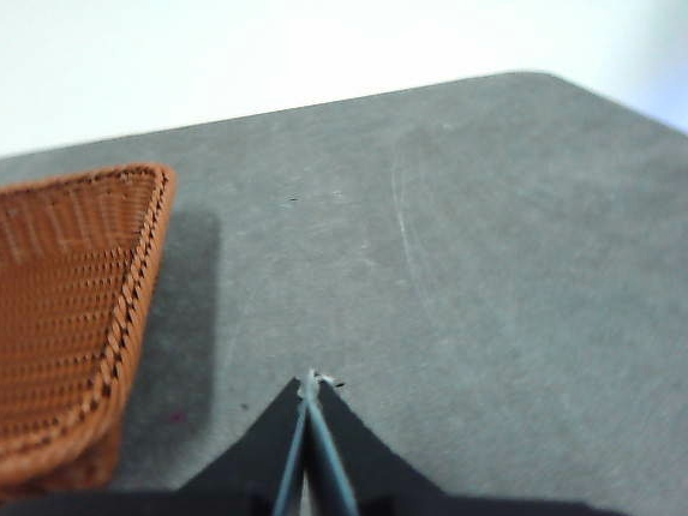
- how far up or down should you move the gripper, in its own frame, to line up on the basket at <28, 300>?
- 7cm down
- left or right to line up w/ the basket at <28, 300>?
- left
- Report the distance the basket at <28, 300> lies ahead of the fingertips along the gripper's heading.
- 23cm
